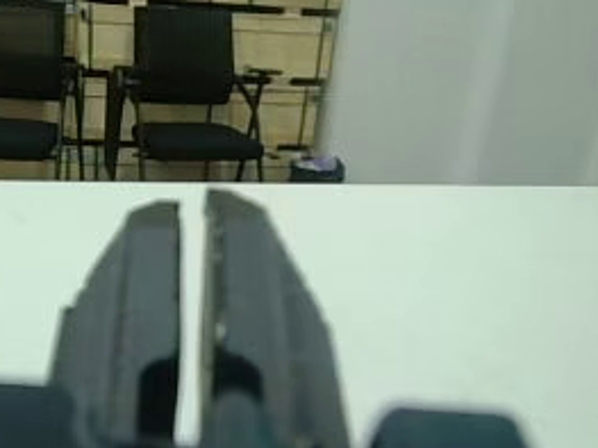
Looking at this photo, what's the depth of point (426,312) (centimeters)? 42.9cm
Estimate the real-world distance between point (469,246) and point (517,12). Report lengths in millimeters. 2571mm
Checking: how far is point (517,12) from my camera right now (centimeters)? 288.0cm
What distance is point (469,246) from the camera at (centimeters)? 55.7cm
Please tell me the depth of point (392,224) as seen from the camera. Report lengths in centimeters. 59.2cm
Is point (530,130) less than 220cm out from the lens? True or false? false
